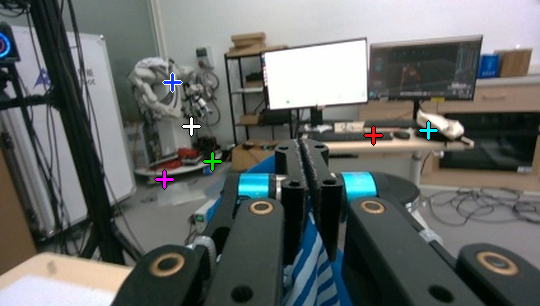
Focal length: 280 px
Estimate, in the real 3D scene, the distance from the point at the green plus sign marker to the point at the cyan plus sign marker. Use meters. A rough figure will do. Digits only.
2.1
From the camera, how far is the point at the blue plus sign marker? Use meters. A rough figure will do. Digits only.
2.7
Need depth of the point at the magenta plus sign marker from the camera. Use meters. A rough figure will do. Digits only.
2.9
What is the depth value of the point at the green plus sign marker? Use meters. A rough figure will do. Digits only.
3.0
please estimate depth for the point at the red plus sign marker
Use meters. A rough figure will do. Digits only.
1.5
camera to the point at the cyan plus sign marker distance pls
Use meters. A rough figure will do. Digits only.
1.3
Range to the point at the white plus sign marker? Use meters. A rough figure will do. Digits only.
3.4
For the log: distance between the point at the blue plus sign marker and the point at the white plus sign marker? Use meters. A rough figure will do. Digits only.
0.8
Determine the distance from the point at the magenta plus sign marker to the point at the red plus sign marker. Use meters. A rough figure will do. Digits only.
2.2
